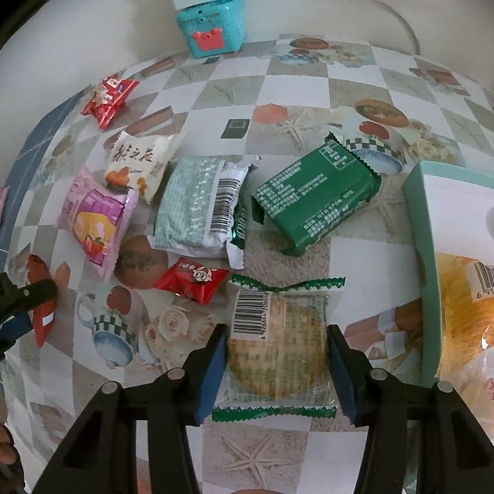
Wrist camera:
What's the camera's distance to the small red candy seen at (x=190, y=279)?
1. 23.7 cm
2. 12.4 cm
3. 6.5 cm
2
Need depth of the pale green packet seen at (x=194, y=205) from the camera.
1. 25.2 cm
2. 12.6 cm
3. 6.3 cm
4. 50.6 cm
2
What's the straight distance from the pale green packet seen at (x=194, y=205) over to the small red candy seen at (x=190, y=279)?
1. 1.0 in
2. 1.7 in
2
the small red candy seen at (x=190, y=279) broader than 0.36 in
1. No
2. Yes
2
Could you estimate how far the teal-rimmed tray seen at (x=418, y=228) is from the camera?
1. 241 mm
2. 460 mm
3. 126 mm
3
